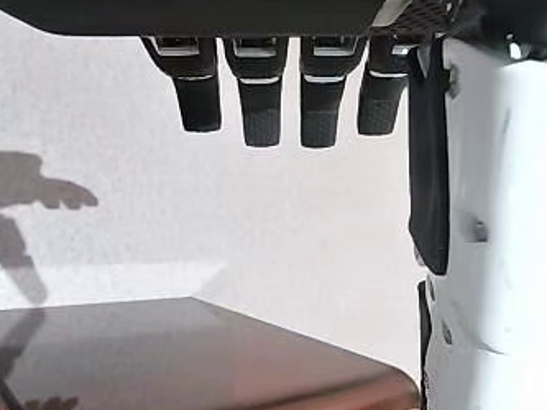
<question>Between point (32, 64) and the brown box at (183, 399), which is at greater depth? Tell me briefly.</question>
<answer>Point (32, 64), by depth.</answer>
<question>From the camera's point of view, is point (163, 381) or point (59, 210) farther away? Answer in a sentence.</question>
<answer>That would be point (59, 210).</answer>
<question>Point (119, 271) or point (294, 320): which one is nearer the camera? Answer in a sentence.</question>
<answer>Point (119, 271) is nearer.</answer>
